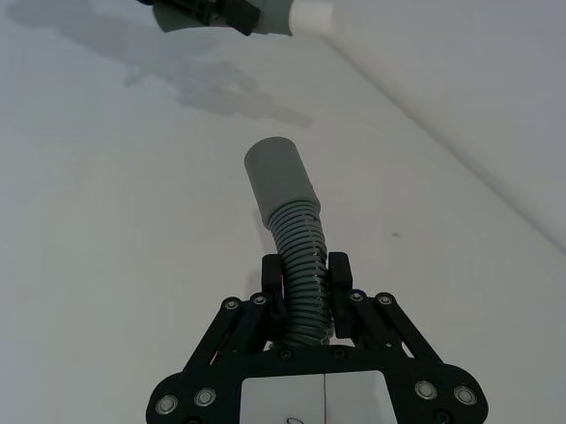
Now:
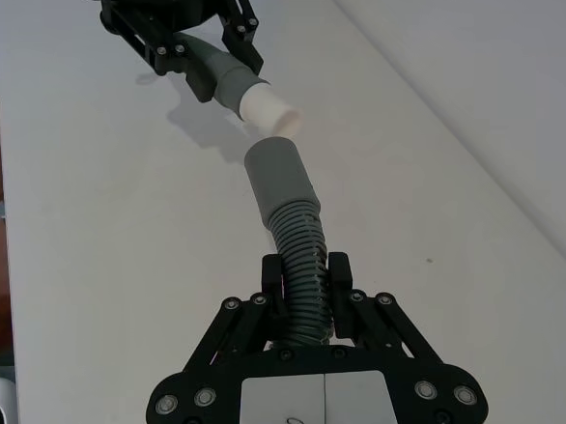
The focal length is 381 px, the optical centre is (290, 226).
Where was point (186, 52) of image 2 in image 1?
moved
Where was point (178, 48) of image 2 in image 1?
moved
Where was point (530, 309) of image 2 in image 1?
[475, 255]
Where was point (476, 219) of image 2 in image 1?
[409, 180]
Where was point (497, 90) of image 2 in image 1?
[406, 54]
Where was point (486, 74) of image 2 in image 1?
[393, 41]
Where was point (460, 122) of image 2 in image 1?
[378, 92]
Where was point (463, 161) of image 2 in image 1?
[387, 128]
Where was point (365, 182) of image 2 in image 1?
hidden
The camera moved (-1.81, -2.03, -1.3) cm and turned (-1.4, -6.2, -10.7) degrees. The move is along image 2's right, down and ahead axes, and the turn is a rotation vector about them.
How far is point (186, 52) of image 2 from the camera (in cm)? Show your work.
In image 1: it moved, so can't triangulate
Depth by eye ≈ 22.2 cm
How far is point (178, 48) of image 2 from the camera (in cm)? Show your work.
In image 1: it moved, so can't triangulate
Depth by eye ≈ 21.9 cm
